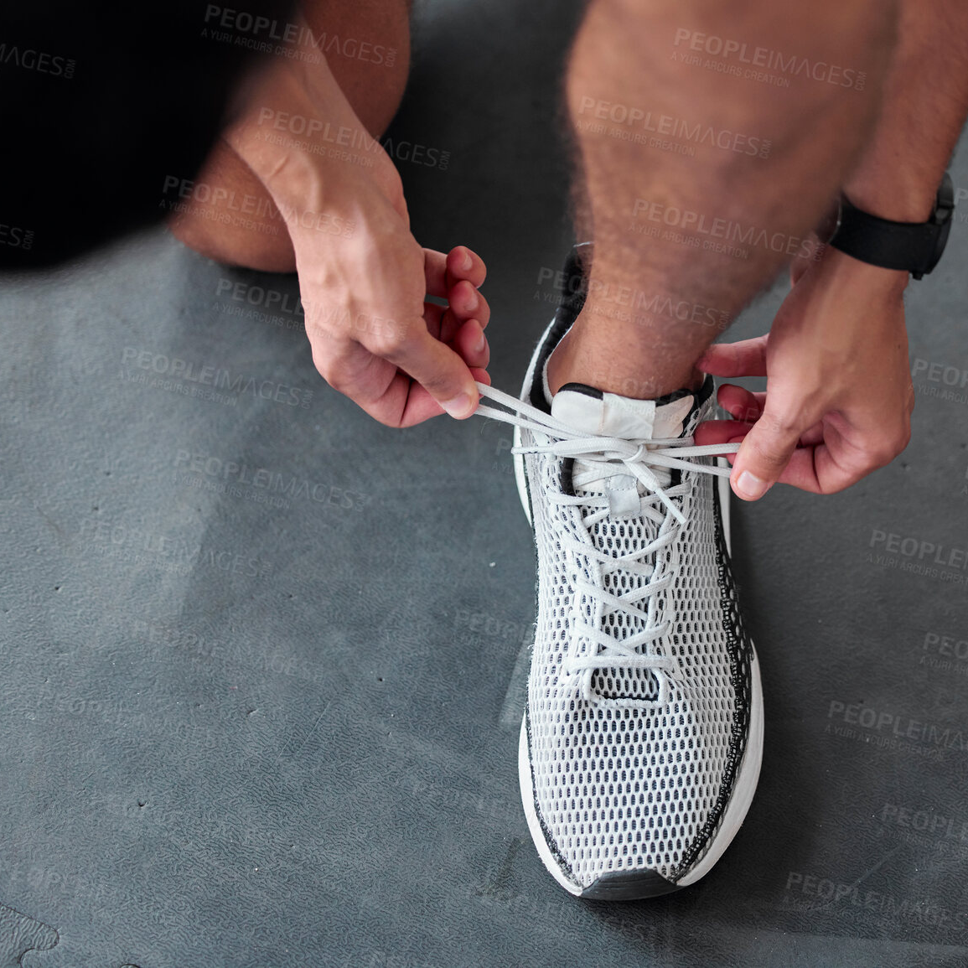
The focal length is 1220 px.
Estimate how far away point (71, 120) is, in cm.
65.2
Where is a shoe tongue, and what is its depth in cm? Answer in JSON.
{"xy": [622, 499], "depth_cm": 55.0}
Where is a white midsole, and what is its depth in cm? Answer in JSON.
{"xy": [730, 809], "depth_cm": 57.0}
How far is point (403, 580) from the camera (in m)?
0.631
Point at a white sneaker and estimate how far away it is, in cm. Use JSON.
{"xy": [633, 639], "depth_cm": 55.9}
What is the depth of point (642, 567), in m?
0.564
